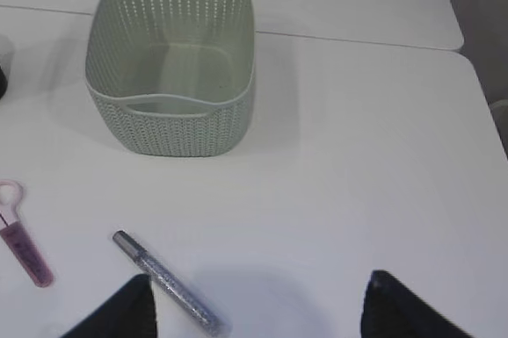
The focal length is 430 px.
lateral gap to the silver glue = 7.2 cm left
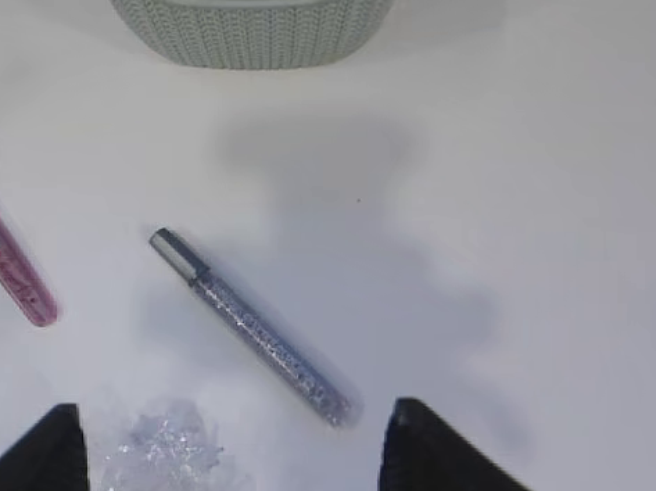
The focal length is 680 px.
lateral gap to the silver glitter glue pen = 1.5 cm right
